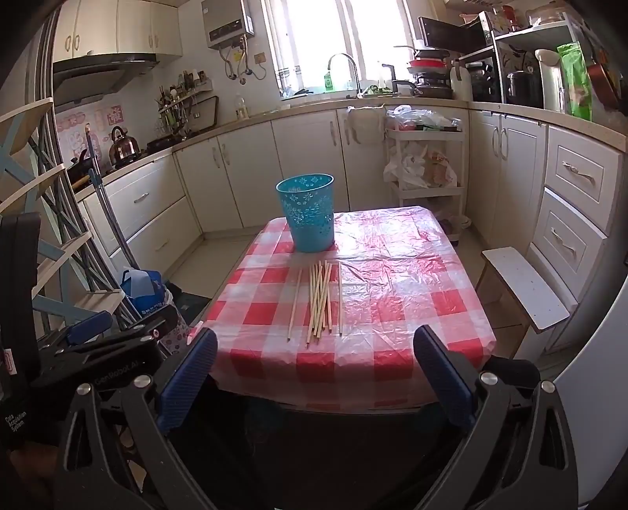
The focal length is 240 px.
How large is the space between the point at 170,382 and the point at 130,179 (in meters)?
1.451

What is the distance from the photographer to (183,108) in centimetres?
146.7

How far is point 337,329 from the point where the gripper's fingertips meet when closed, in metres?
0.250

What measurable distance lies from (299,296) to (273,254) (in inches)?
7.09

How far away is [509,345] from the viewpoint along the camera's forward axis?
2.144 ft

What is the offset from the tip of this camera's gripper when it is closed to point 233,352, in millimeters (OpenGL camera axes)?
(-132, -107, -224)

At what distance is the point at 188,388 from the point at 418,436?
0.696m

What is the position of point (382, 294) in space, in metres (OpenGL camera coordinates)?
(0.119, -0.057, -0.414)

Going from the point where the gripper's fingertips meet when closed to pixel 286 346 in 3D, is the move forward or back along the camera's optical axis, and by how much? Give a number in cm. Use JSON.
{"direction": "forward", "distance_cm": 22.4}

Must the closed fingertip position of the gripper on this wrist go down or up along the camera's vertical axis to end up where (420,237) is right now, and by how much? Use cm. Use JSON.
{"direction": "up", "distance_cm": 9.7}

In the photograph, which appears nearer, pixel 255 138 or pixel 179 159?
pixel 255 138

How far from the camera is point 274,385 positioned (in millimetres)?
352

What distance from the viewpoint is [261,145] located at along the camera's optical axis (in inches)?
49.89

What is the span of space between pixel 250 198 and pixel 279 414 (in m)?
1.278

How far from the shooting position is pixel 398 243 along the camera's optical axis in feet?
1.768

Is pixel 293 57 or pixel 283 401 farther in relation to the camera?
pixel 293 57

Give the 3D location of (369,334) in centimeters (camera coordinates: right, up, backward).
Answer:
(8.2, -10.8, -34.7)

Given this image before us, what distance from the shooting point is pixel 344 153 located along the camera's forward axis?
1229mm

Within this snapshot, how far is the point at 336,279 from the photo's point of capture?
1.554 ft

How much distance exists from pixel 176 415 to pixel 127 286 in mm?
958

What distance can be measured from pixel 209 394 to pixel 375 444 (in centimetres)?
46.4

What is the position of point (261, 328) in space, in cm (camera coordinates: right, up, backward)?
(-9.0, -11.1, -39.2)

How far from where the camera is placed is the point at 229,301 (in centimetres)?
46.1

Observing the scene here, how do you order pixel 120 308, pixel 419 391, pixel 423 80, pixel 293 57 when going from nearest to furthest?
pixel 419 391 → pixel 120 308 → pixel 423 80 → pixel 293 57

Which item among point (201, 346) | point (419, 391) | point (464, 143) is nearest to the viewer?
point (201, 346)

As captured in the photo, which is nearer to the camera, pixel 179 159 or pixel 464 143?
pixel 464 143

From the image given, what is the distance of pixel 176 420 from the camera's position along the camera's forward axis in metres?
0.066
